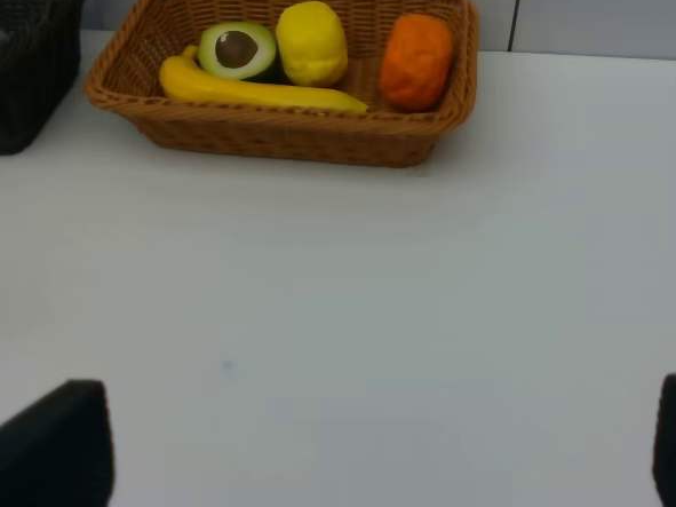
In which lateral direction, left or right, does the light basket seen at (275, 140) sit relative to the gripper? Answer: left
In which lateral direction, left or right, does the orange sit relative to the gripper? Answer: right
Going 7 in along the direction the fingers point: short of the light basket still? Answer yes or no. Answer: yes
